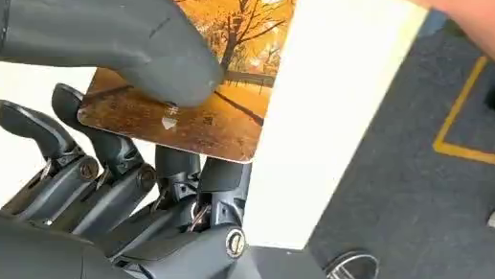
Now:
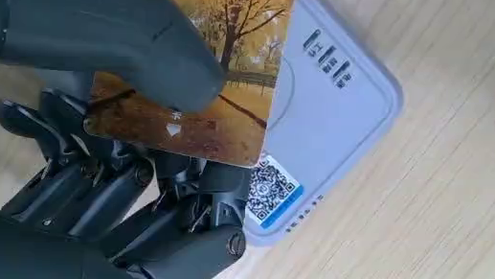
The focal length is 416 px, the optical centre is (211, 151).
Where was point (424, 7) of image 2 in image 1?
out of view
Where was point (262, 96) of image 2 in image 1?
moved
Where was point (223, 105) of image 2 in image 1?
moved
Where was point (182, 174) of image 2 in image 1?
moved
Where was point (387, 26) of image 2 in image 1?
out of view
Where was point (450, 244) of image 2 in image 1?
out of view
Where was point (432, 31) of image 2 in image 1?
out of view
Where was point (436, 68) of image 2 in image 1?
out of view
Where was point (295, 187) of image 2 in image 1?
out of view
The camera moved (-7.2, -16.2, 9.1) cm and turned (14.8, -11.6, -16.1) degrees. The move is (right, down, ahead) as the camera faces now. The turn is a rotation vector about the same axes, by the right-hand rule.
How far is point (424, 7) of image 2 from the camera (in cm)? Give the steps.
Match in image 1: out of view, so can't triangulate
Depth ~ 17.7 cm
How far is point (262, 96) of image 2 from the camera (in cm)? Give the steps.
Match in image 1: it moved, so can't triangulate
Depth ~ 12.2 cm
